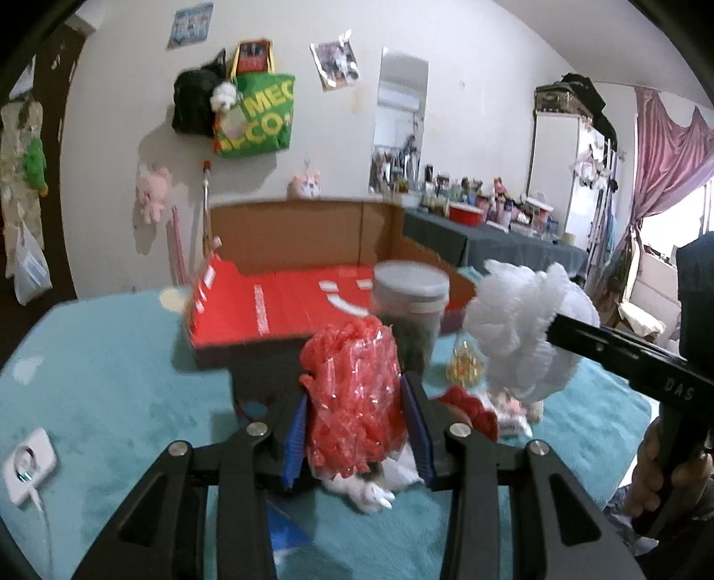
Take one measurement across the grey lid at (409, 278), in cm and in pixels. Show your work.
Actual span ≈ 5.7 cm
Opposite edges: (373, 271), (449, 286)
Span in the image = sqrt((449 - 373)^2 + (286 - 271)^2) = 77 px
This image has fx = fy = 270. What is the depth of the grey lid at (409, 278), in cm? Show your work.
Depth = focal length * actual span / span in the image = 270 * 5.7 / 77 = 20.0 cm
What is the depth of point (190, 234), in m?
1.107
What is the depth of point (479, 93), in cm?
120.4
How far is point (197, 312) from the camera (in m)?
0.282
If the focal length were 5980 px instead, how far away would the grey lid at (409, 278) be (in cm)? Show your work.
Depth = focal length * actual span / span in the image = 5980 * 5.7 / 77 = 442.7 cm
